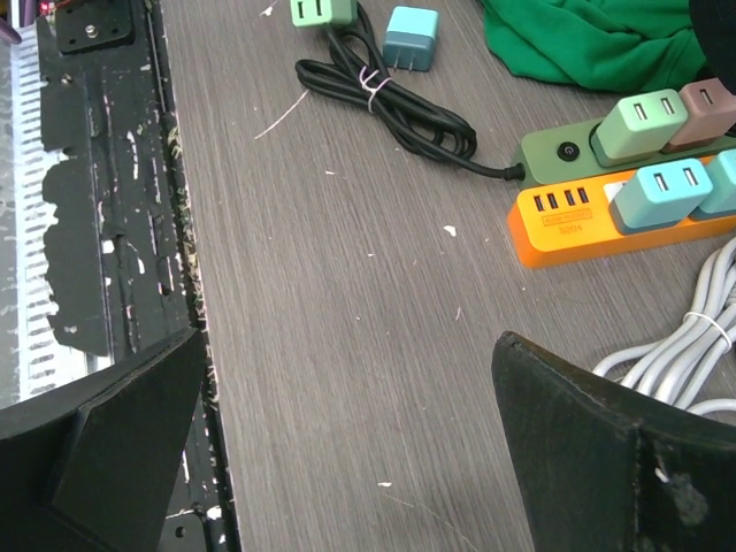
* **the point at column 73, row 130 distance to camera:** 0.419 m
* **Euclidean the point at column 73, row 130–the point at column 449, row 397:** 0.380 m
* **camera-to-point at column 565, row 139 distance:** 0.365 m
